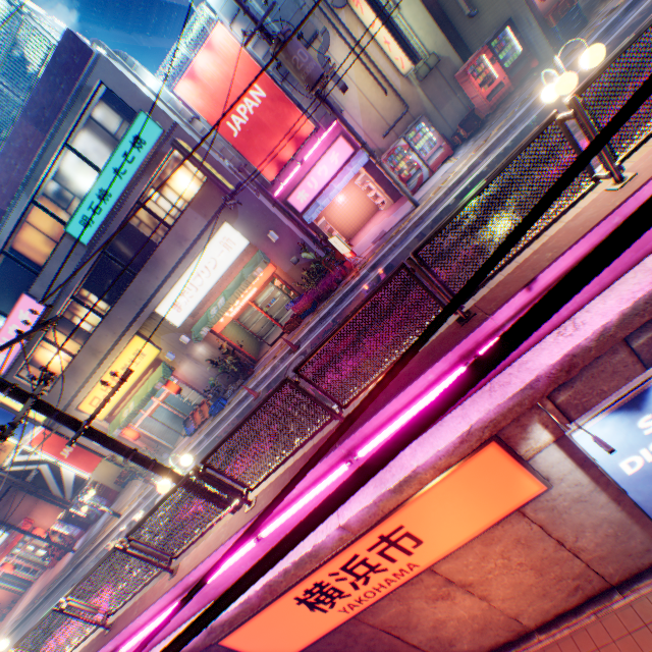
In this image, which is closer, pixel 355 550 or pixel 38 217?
pixel 355 550

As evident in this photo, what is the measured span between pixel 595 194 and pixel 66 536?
35.3 metres

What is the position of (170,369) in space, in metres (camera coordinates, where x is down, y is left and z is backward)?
(2.15, 7.73, -16.22)

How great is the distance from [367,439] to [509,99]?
15.0m

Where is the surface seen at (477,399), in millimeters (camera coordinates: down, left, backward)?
(1065, -2181, -4699)

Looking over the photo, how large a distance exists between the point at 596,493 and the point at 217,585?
23.6 feet

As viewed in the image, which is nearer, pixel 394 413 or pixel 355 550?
pixel 394 413

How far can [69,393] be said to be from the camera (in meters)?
16.5

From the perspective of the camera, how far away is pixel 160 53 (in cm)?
3422

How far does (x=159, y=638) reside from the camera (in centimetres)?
704

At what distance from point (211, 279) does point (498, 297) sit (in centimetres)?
1282

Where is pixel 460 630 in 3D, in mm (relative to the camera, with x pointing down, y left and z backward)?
(6628, -2942, -7105)

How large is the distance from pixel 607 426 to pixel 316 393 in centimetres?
697

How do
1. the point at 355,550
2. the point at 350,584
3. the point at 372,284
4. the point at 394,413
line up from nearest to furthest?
the point at 394,413
the point at 355,550
the point at 350,584
the point at 372,284

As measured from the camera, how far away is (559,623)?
278 inches

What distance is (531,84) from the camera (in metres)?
12.2

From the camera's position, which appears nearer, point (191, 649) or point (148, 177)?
point (191, 649)

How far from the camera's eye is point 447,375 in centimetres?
479

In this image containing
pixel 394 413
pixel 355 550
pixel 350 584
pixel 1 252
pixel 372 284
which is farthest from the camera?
pixel 1 252

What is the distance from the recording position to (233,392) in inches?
653

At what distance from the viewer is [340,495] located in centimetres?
77

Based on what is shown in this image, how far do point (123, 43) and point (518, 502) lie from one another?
4272cm

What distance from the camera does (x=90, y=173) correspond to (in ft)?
43.3
